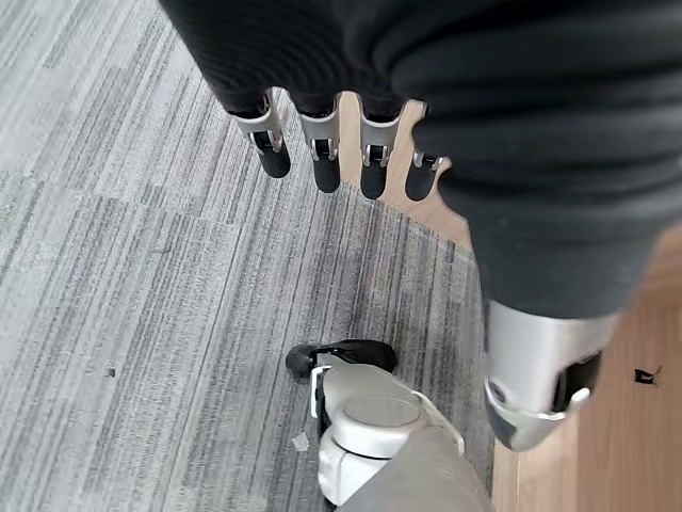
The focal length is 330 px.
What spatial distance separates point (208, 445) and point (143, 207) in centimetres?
38.8

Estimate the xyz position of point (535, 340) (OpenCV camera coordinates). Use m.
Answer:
(0.040, 0.015, 0.071)

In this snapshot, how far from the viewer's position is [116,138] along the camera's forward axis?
56.6cm

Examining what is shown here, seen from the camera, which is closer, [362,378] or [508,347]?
[508,347]

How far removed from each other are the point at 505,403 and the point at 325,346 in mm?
470

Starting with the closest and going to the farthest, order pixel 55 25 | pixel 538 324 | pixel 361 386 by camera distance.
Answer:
pixel 538 324 → pixel 361 386 → pixel 55 25

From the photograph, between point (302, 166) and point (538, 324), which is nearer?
point (538, 324)

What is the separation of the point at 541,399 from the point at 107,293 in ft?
1.949

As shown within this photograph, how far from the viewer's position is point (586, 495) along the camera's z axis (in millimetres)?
503

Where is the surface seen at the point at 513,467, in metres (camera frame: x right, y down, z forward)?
(0.258, 0.308, 0.523)

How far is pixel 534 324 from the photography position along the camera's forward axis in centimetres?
7.0

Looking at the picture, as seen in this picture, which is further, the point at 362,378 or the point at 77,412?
the point at 77,412

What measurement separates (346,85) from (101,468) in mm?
594

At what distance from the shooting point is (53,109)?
559mm

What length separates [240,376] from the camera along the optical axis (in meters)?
0.514

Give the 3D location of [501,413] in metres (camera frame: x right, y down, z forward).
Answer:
(0.041, 0.038, 0.090)

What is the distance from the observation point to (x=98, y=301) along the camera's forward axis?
1.640ft

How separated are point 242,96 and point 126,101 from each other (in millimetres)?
646

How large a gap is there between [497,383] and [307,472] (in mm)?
507

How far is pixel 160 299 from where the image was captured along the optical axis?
51.7 centimetres

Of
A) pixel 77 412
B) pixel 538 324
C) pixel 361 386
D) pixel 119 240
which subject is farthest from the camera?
pixel 119 240

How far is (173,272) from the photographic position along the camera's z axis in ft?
1.739

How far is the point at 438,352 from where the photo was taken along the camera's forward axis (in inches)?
23.07
